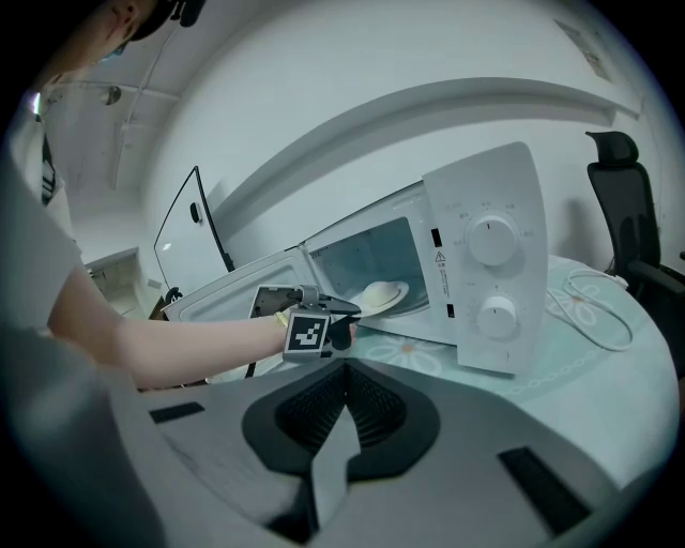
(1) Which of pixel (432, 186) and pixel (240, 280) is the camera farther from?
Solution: pixel (240, 280)
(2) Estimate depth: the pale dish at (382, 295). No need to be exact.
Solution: ~338 millimeters
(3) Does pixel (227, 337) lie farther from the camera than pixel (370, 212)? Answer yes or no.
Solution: no
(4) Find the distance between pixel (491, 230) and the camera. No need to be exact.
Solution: ~97 millimeters
